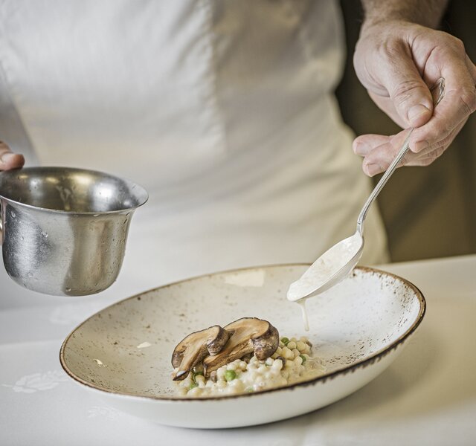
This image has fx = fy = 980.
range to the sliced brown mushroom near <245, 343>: 63cm
